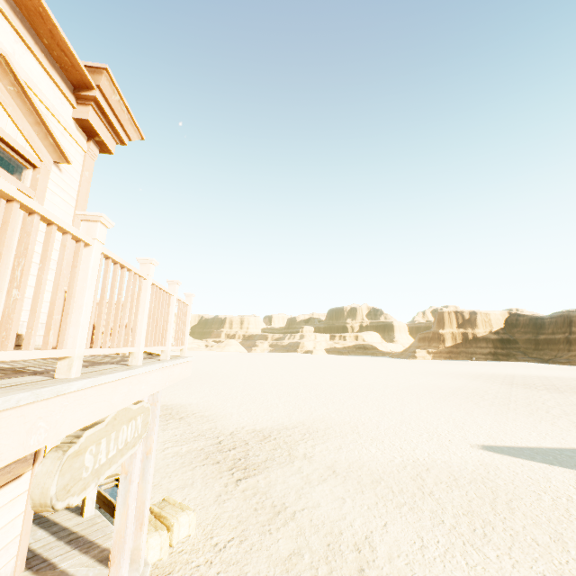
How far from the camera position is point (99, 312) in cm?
208

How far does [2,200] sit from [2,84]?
4.36ft

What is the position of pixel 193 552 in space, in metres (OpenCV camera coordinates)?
(-1.69, 4.71, 5.14)

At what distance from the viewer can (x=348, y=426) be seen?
13516 mm

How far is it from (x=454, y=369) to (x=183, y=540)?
58.6 meters

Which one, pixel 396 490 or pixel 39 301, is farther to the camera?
pixel 396 490

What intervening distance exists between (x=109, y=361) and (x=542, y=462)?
13398 millimetres

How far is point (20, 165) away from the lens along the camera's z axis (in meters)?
3.89

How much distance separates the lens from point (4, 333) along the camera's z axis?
130 cm

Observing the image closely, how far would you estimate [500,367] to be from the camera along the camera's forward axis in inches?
2405

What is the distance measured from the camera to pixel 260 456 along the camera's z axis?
9578 millimetres

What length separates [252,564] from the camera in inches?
192

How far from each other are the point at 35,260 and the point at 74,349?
131 inches

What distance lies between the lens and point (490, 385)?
99.2 ft

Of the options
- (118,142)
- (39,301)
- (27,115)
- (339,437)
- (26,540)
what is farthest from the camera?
(339,437)

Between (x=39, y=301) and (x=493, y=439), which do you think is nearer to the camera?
(x=39, y=301)

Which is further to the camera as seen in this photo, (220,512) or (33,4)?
(220,512)

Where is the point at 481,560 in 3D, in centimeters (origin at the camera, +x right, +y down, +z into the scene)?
(343, 484, 512)

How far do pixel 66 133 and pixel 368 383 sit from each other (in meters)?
29.8

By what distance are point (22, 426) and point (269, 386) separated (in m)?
25.7

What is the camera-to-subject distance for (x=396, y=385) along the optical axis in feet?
93.0

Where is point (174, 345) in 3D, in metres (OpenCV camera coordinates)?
(-1.60, 0.80, 4.04)

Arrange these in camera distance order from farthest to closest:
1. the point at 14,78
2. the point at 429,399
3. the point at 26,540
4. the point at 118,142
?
the point at 429,399
the point at 118,142
the point at 26,540
the point at 14,78
